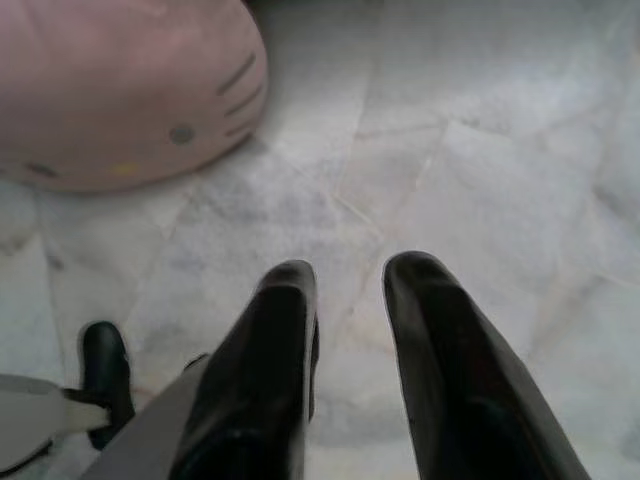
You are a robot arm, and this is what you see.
What's the z-distance of the spot at pixel [145, 294] from the camera? A rough figure will do.
The spot at pixel [145, 294] appears at a camera distance of 64 centimeters.
What's the range from the camera to the pillow at [119, 90]? A rough figure will do.
The pillow at [119, 90] lies at roughly 43 centimeters from the camera.
how far is the spot at pixel [145, 294] from the pillow at [119, 90] in real life
A rough figure will do.
distance from the pillow at [119, 90] to the spot at pixel [145, 294] is roughly 33 centimeters
How far does the spot at pixel [612, 295] lie from the point of view of this shot? A rough figure will do.
The spot at pixel [612, 295] sits 62 centimeters from the camera.
Depth of the spot at pixel [382, 111] from the viewer? A rough figure will do.
Seen from the camera, the spot at pixel [382, 111] lies at a depth of 65 centimeters.
Please estimate how far the spot at pixel [182, 35] lies from the spot at pixel [168, 349]. A rough figure will do.
The 3D distance between the spot at pixel [182, 35] and the spot at pixel [168, 349] comes to 45 centimeters.
